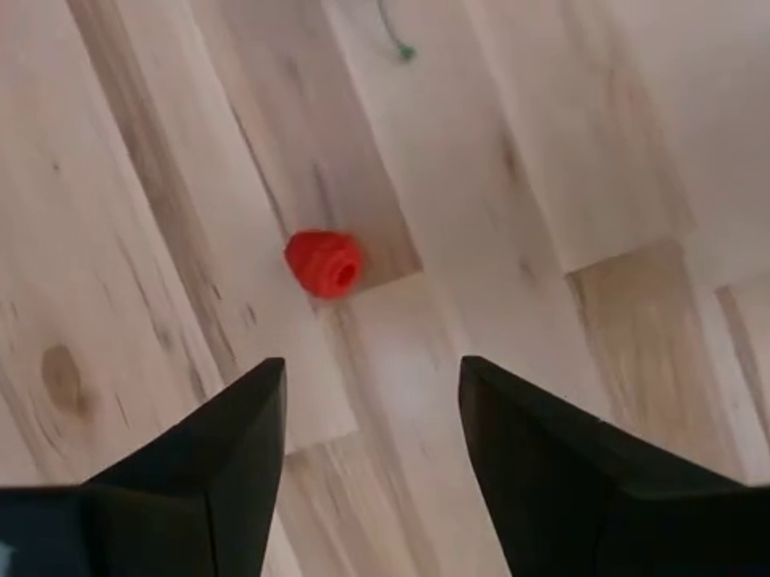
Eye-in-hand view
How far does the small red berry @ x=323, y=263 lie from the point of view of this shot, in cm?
17.2 cm.
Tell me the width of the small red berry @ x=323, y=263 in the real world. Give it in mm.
Something like 26 mm.
